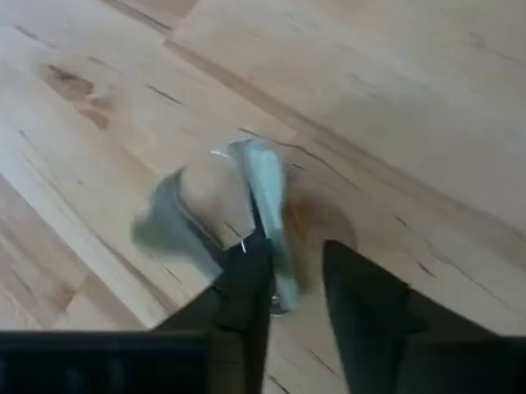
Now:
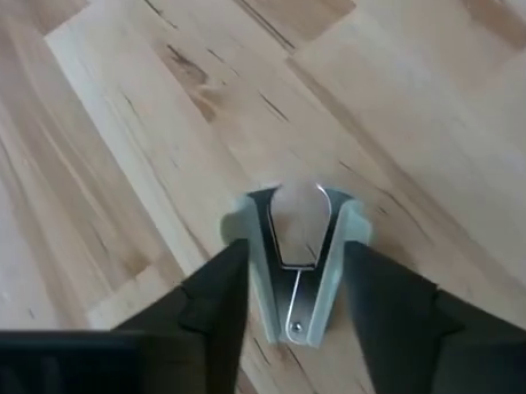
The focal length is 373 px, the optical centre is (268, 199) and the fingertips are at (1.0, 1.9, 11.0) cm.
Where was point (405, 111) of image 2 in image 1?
[292, 58]
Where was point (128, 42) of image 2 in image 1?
[10, 75]
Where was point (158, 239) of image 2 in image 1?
[79, 264]
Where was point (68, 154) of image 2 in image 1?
out of view
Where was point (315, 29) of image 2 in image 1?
[186, 3]
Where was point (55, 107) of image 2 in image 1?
out of view
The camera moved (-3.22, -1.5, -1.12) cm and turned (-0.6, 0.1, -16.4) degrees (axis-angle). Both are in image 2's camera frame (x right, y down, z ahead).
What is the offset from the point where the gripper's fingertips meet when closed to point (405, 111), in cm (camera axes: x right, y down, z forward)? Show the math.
Same point in image 1: (292, 58)
Lens distortion: small
Without the rotation = (292, 58) rotated by (0.6, -0.1, 16.4) degrees = (331, 66)
Disparity in x = 331 − 405 = -74 px
Pixels from centre = 331 − 268 = 63 px
Depth = (focal length × move right − pixels from centre × move ahead) / disparity = (373 × (-3.22) − 63 × (-1.12)) / (-74) = (-1201.06 − (-70.56)) / (-74) = -1130.5 / (-74) = 15.3 cm
Right of the camera = (x − centre x) × depth / focal length = (405 − 268) × 15.3 / 373 = 5.6 cm
Down from the camera = (y − centre y) × depth / focal length = (111 − 199) × 15.3 / 373 = -3.6 cm
Offset = (right, down, depth) − fingertips = (5.6, -3.6, 15.3) − (1.0, 1.9, 11.0) = (4.6, -5.5, 4.3) cm
Between the fingers? no
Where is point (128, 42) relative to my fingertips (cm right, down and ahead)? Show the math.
Same point in image 1: (10, 75)
Lens distortion: small
Without the rotation = (10, 75) rotated by (0.6, -0.1, 16.4) degrees = (54, 2)
Disparity in x = 54 − 128 = -74 px
Pixels from centre = 54 − 268 = -214 px
Depth = (focal length × move right − pixels from centre × move ahead) / disparity = (373 × (-3.22) − (-214) × (-1.12)) / (-74) = (-1201.06 − 239.68) / (-74) = -1440.74 / (-74) = 19.5 cm
Right of the camera = (x − centre x) × depth / focal length = (128 − 268) × 19.5 / 373 = -7.3 cm
Down from the camera = (y − centre y) × depth / focal length = (42 − 199) × 19.5 / 373 = -8.2 cm
Offset = (right, down, depth) − fingertips = (-7.3, -8.2, 19.5) − (1.0, 1.9, 11.0) = (-8.3, -10.1, 8.5) cm
Between the fingers? no
